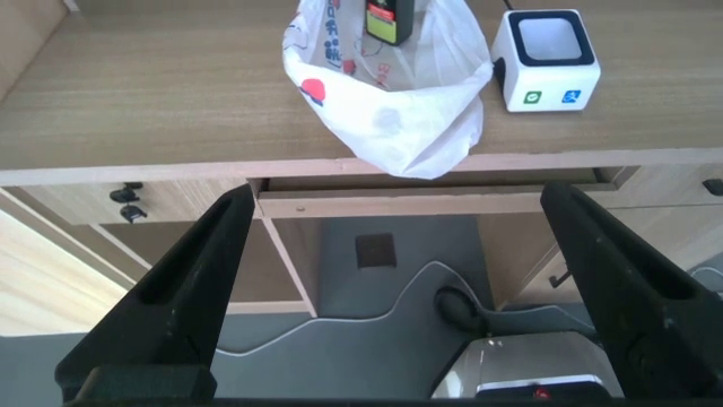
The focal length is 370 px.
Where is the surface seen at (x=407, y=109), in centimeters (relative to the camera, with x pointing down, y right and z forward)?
(-9.7, 4.3, 34.9)

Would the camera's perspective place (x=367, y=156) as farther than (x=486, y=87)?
No

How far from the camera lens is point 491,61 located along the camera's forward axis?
0.477m

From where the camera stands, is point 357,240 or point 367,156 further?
point 357,240

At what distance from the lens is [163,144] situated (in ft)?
1.409

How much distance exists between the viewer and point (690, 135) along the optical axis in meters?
0.429

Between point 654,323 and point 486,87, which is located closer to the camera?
point 654,323

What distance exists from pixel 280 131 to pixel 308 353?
71.8 cm

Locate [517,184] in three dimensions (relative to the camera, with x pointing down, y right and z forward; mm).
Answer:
(-39, 225, 535)

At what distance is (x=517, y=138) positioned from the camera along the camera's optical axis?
0.425 metres

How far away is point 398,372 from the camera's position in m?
0.948

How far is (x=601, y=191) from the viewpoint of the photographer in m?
0.509

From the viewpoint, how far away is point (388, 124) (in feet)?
1.152

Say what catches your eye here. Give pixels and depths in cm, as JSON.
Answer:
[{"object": "bag", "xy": [389, 102], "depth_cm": 34.3}]

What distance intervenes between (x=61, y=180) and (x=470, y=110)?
1.568 feet

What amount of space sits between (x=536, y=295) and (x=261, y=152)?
80.7cm

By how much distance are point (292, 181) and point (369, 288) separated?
0.626 metres

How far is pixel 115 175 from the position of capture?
0.423m
